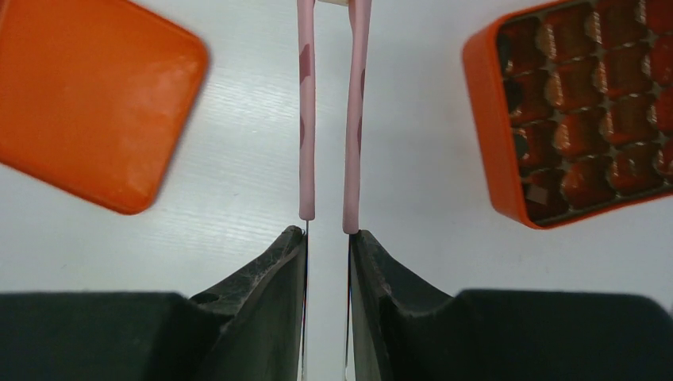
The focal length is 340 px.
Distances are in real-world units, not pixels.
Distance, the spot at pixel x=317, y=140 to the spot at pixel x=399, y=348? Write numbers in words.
twenty-nine centimetres

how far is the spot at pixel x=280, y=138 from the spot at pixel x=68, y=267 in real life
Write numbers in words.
twenty-six centimetres

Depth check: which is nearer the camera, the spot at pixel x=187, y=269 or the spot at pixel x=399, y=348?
the spot at pixel x=399, y=348

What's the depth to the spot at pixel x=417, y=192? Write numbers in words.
thirty-four centimetres

